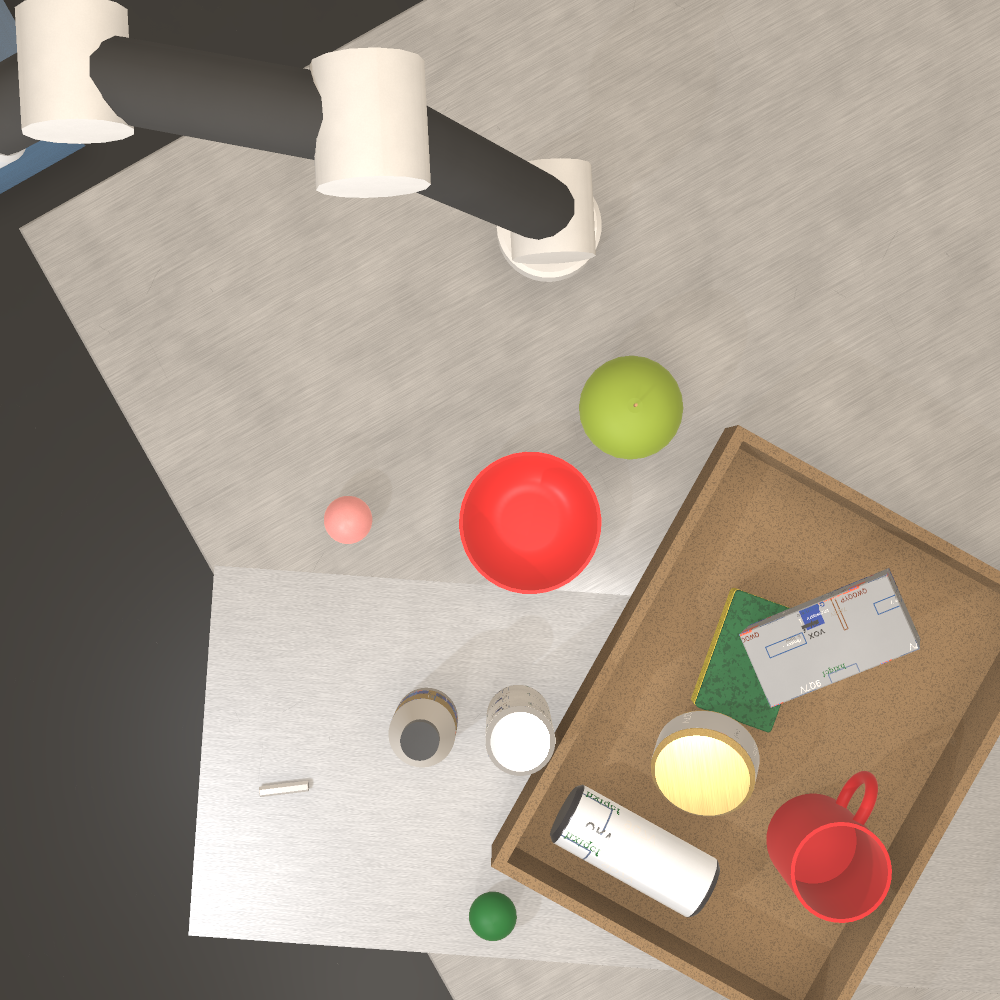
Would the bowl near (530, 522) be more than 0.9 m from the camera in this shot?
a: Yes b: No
a
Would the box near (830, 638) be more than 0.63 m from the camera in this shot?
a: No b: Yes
b
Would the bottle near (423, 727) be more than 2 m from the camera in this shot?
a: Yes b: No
b
